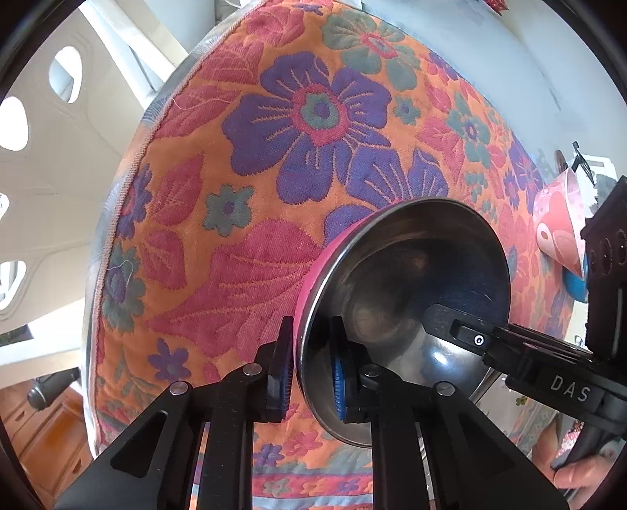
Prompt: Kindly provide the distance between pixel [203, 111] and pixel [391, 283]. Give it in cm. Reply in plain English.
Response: They're about 14.8 cm apart.

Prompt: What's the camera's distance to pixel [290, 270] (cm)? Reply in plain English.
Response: The depth is 13.1 cm.

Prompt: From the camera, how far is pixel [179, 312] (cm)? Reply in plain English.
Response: Its depth is about 11.7 cm.

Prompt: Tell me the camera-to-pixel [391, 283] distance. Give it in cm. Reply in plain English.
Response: Somewhere near 13.3 cm.

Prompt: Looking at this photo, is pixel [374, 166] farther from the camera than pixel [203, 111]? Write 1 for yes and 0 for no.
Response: 1

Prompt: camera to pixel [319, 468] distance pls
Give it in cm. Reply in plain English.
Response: Close to 14.8 cm.

